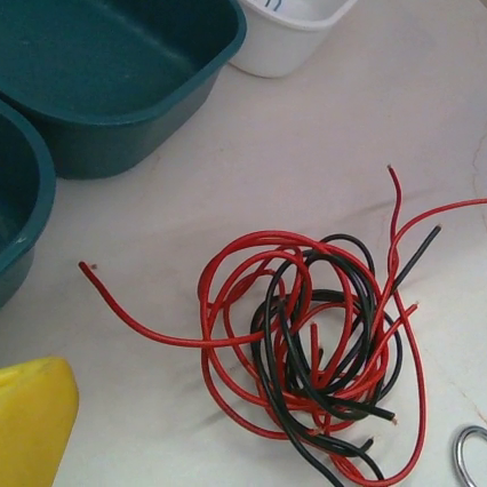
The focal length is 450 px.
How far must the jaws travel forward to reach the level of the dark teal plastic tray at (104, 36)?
266 millimetres

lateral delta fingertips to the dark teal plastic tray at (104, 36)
left: 135 millimetres

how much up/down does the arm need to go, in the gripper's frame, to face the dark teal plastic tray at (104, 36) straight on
up: 48 millimetres

